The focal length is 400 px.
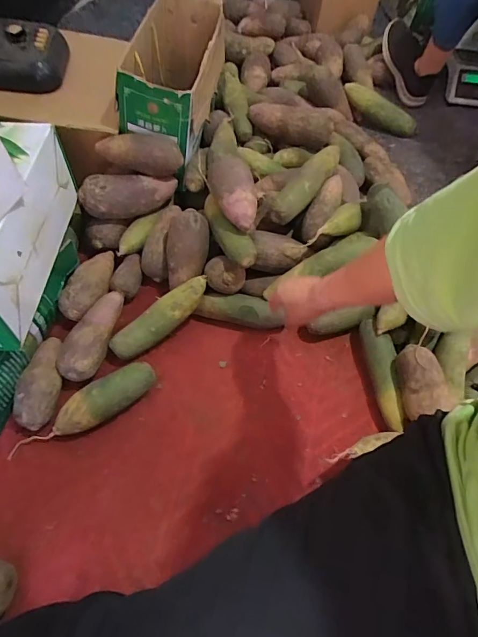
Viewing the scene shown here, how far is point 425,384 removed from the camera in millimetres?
620

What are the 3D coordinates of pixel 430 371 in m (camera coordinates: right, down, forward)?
(0.300, 0.084, 0.624)

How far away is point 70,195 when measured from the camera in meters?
0.722

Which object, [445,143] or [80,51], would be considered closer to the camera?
[80,51]

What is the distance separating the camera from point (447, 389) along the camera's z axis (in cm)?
61.4

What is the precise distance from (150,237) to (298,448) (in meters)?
0.473

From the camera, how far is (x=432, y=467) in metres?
0.337

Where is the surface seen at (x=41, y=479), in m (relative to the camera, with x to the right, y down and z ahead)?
(-0.304, 0.248, 0.613)

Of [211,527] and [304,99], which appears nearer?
[211,527]

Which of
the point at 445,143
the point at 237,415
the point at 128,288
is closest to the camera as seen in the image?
the point at 237,415

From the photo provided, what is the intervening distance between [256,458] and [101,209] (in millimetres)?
533

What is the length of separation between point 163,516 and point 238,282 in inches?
15.61

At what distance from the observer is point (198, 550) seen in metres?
0.578

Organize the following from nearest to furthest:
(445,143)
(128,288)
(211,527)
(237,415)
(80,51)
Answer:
(211,527)
(237,415)
(128,288)
(80,51)
(445,143)

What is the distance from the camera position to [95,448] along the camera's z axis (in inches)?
25.24

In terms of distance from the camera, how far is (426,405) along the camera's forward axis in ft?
2.023

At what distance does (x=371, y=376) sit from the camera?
687mm

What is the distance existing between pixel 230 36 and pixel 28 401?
1120 millimetres

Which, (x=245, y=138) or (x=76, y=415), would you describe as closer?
(x=76, y=415)

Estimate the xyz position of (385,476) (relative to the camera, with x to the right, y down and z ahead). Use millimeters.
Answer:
(124, 134, 339)

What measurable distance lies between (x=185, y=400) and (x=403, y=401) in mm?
358

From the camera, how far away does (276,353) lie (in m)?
0.746

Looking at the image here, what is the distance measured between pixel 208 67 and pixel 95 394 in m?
0.692
